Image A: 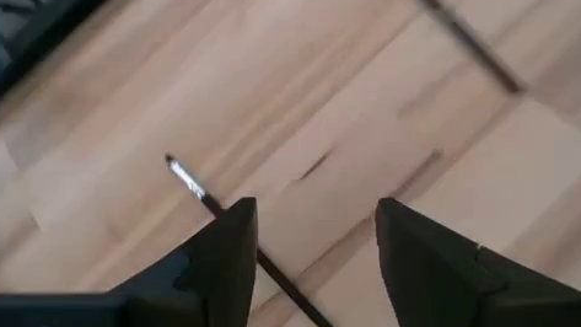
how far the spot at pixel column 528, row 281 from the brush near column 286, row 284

14.8 centimetres

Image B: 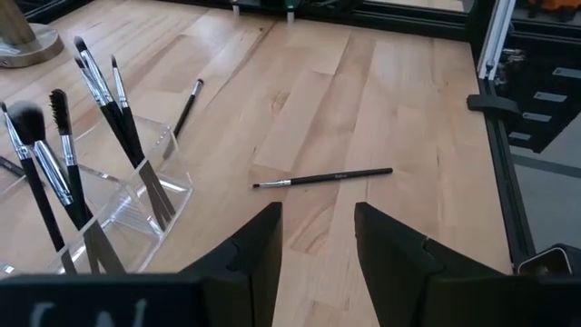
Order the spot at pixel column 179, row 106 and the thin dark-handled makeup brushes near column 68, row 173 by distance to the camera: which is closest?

The thin dark-handled makeup brushes near column 68, row 173

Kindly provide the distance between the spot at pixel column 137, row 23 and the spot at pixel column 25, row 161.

43.2 centimetres

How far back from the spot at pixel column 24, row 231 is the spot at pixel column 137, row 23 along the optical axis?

26.9 centimetres

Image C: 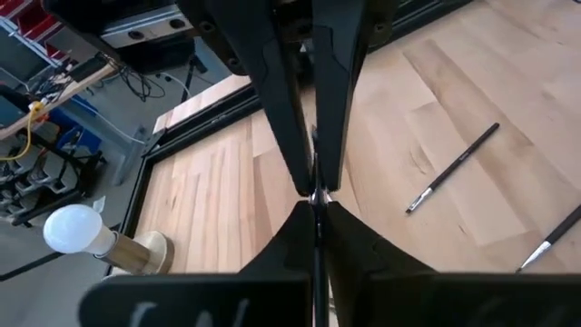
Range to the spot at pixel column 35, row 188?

241.3 centimetres

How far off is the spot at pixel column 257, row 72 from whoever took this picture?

9.7 centimetres

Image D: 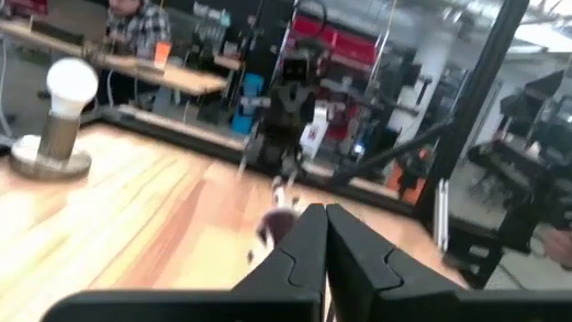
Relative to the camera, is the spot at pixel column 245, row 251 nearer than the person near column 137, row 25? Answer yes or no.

Yes

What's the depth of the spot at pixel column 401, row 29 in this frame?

429.7 centimetres

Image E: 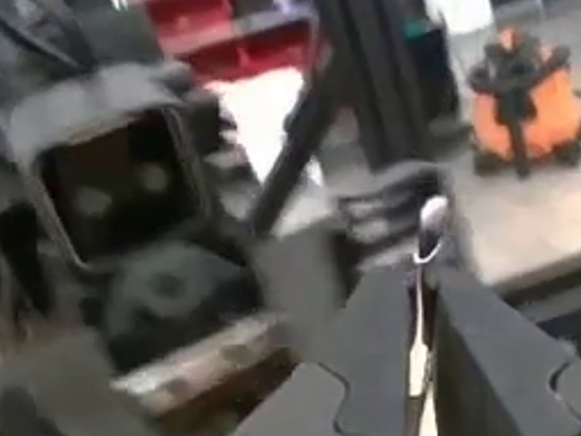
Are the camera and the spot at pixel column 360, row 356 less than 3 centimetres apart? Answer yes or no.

No

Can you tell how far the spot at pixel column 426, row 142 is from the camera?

46.7 centimetres

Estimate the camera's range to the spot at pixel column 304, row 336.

20.8 centimetres

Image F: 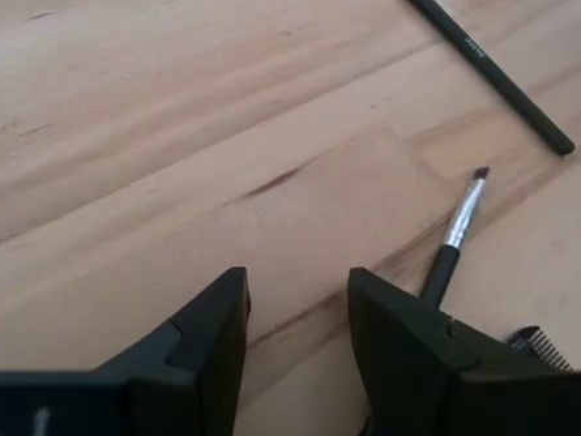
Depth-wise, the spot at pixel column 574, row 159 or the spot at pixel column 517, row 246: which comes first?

The spot at pixel column 517, row 246

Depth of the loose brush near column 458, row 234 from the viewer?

12.1 centimetres

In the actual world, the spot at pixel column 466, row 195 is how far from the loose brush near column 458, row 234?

1.6 centimetres

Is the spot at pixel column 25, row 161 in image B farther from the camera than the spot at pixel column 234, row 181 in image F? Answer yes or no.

Yes

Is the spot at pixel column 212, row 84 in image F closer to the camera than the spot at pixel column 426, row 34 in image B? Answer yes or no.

Yes

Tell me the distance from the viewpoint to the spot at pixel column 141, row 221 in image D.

45.7 centimetres

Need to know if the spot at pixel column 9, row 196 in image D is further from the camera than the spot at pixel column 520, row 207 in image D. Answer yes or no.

No

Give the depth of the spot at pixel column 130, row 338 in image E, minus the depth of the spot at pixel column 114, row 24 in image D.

-206.4 centimetres

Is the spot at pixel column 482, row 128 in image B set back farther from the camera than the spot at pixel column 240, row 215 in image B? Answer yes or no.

Yes

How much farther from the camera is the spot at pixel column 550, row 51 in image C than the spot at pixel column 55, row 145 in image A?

8.0 centimetres

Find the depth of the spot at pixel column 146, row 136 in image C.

257.9 centimetres

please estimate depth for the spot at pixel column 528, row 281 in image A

6.4 centimetres

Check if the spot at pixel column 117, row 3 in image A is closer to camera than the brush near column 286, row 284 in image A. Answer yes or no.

No

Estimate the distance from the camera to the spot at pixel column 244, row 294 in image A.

8.8 centimetres

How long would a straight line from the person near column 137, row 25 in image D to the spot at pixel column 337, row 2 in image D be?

280.0 centimetres

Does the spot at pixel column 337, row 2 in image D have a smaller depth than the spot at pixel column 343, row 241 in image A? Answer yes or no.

No

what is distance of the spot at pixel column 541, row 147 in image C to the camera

28.3 centimetres

